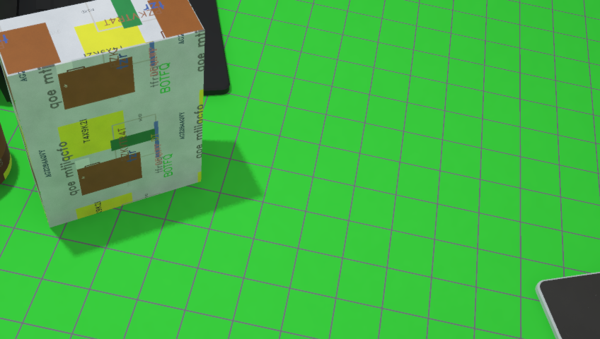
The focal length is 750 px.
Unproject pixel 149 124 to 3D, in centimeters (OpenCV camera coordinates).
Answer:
(-13.0, -3.9, 64.8)

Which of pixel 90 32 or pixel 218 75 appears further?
pixel 218 75

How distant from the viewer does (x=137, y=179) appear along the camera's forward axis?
2.304ft

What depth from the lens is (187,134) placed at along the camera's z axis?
68.2 centimetres

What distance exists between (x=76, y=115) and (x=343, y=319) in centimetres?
29.7

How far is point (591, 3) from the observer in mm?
1001

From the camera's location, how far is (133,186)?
708 mm

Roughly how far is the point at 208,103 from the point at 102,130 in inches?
8.06

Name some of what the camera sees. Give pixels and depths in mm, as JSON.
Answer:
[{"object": "box", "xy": [107, 101], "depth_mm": 601}]

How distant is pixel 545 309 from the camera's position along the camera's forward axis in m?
0.709

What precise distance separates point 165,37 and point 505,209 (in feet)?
1.326

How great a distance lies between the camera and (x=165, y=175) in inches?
28.25

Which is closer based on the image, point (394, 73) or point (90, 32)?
point (90, 32)

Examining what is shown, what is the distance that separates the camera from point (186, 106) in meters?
0.650

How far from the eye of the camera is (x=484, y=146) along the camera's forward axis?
2.715ft

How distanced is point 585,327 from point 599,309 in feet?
0.088

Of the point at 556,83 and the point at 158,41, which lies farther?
the point at 556,83

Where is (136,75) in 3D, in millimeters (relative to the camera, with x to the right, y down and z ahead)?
(-130, -75, 593)
